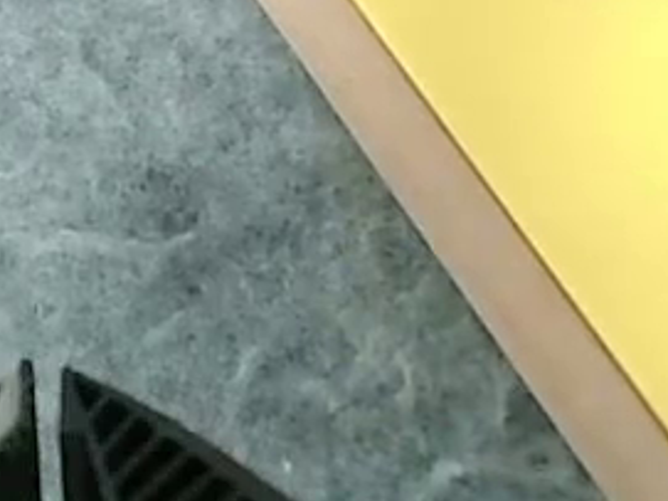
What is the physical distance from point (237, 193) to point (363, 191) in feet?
0.063

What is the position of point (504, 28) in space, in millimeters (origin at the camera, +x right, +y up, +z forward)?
(24, 32, 167)

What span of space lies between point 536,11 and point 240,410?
0.236 ft

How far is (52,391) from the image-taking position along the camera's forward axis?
16.8 cm

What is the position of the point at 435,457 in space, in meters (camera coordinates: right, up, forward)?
(0.014, -0.030, 0.164)

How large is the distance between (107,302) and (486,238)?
0.189 ft

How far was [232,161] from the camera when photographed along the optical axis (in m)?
0.173

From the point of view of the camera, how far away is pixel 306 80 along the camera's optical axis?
6.90 inches

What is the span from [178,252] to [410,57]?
1.78 inches

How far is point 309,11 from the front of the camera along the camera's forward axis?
0.560 feet

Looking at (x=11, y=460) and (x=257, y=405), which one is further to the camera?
(x=257, y=405)

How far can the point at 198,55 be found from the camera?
0.581 feet

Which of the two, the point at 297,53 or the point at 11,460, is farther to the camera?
the point at 297,53

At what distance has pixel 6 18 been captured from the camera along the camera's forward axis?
0.592ft

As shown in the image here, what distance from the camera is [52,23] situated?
180mm

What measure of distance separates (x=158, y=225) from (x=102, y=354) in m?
0.022

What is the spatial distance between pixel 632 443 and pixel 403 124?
0.054 m

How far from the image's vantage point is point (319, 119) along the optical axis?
0.174 m

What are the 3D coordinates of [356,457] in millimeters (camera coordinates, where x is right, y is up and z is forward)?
(3, -30, 164)

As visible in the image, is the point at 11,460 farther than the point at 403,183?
No

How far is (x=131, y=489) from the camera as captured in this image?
0.105 meters
